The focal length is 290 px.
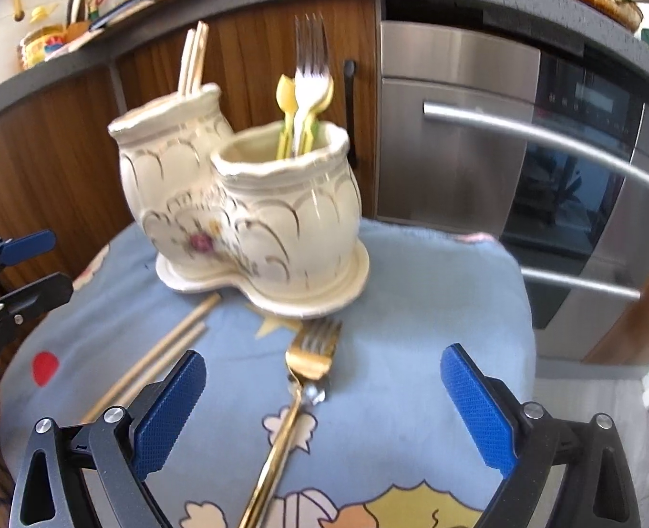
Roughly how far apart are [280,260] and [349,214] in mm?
47

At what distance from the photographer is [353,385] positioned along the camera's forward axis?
6.61 inches

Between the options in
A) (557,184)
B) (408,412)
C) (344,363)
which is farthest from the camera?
(557,184)

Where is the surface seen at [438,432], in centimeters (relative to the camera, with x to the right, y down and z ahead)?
(6.5, 9.6, 13.9)

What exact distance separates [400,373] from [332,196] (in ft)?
0.374

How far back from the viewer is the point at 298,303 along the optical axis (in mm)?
190

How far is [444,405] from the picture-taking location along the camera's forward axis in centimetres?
15.1

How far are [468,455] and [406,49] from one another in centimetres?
38.8

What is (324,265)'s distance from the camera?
0.172m

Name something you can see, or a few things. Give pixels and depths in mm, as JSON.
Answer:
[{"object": "gold fork", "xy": [310, 363], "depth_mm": 166}, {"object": "silver fork", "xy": [310, 73], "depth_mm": 161}, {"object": "white two-cup ceramic holder", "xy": [247, 212], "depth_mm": 146}]

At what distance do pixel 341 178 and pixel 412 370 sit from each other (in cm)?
12.4

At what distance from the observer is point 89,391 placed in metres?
0.156

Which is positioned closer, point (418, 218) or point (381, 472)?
point (381, 472)

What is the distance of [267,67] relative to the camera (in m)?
0.326

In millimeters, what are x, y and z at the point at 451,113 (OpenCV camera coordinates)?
(139, -166, 271)

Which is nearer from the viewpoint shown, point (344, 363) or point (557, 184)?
point (344, 363)

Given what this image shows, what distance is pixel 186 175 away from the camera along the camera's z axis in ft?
0.511

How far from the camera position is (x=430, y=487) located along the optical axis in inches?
4.53
